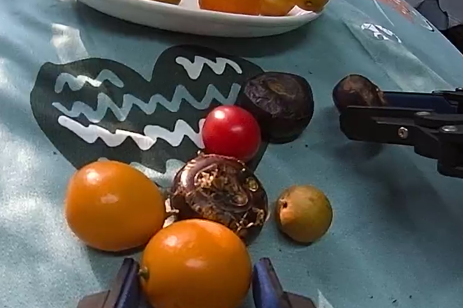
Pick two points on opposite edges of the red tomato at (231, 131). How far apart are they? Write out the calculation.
Actual span ≈ 3.0 cm
Edges: (202, 125), (262, 139)
Apparent span = sqrt((262 - 202)^2 + (139 - 125)^2) = 62 px
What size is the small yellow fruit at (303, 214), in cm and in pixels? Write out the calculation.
Actual span ≈ 2.7 cm
Edges: (303, 184), (303, 244)
Apparent span = 244 - 184 = 60 px
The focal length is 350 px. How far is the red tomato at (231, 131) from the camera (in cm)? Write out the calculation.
Depth = focal length * actual span / apparent span = 350 * 3.0 / 62 = 16.9 cm
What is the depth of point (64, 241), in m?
0.132
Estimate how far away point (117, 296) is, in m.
0.094
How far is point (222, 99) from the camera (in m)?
0.206
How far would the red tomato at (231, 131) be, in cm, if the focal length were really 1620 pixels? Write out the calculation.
Depth = focal length * actual span / apparent span = 1620 * 3.0 / 62 = 78.4 cm
